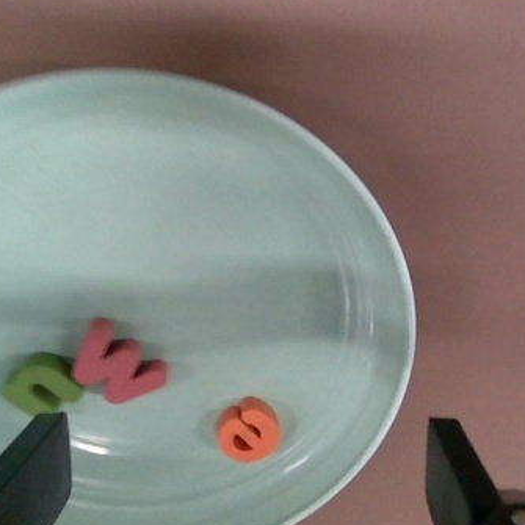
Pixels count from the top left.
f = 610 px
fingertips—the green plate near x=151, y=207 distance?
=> 89 mm
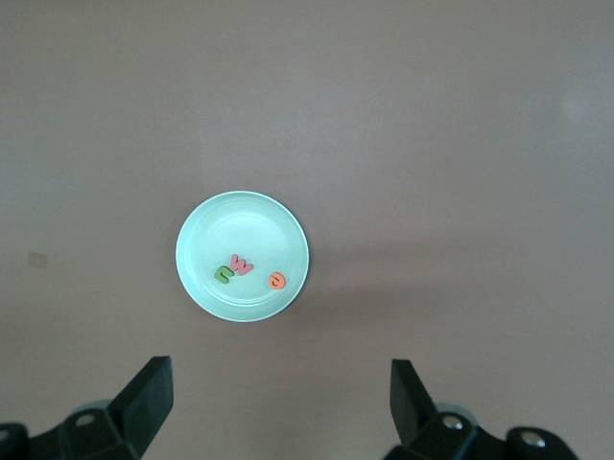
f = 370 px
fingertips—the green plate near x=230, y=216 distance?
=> 426 mm
